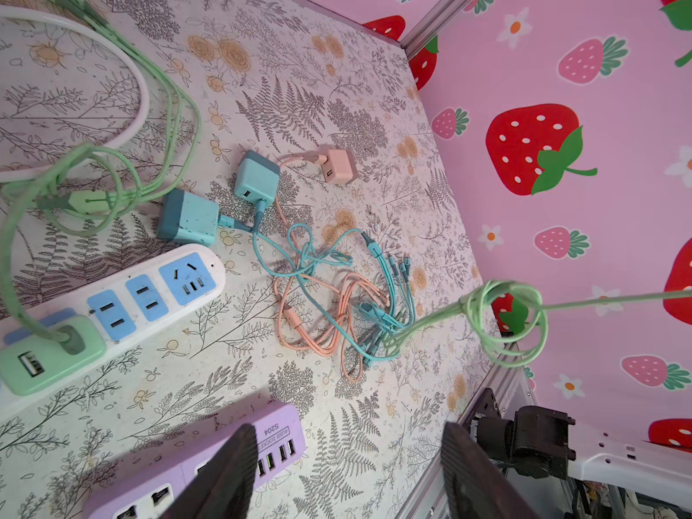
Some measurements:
Q1. How far must I push the gripper forward so the fingertips line up with the white power strip located at column 129, row 309?
A1. 4.7 inches

Q2. which way to nudge the arm for the white power strip located at column 129, row 309, left or right
A2. Left

